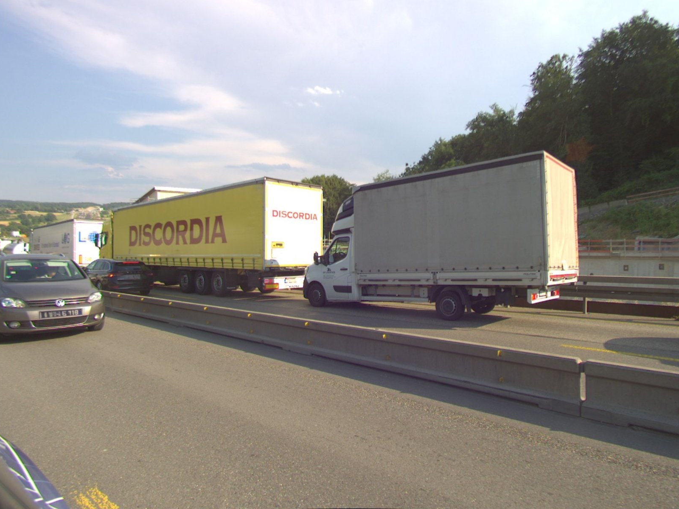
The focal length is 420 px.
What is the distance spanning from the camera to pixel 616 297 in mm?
9785

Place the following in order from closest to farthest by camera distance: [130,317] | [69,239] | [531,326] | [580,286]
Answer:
1. [531,326]
2. [580,286]
3. [130,317]
4. [69,239]

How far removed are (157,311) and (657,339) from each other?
1020 centimetres

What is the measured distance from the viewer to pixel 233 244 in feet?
48.8

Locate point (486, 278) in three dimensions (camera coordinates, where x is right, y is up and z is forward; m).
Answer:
(3.08, -0.49, 8.74)

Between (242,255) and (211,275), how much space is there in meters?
3.28

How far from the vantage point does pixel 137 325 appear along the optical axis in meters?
9.71

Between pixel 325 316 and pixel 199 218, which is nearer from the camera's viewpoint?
pixel 325 316

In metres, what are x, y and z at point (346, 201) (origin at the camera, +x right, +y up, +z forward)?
(0.21, 1.43, 11.69)

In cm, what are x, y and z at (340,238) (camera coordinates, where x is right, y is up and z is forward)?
(5, 43, 1187)

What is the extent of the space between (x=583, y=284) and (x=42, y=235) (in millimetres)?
39091

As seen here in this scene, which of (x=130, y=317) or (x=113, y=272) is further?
(x=113, y=272)

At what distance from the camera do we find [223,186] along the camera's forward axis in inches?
602

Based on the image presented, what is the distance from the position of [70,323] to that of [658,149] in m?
82.9

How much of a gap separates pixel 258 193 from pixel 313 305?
158 inches

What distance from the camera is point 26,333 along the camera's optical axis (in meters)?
8.77

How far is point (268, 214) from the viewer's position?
13.8 meters

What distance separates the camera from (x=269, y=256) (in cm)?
1386

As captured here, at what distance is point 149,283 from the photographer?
52.6 ft

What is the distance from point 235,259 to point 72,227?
19416mm

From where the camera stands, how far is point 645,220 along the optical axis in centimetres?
4467

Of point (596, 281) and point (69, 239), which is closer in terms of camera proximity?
point (596, 281)

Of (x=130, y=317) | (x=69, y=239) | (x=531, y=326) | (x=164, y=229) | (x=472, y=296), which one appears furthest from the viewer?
(x=69, y=239)
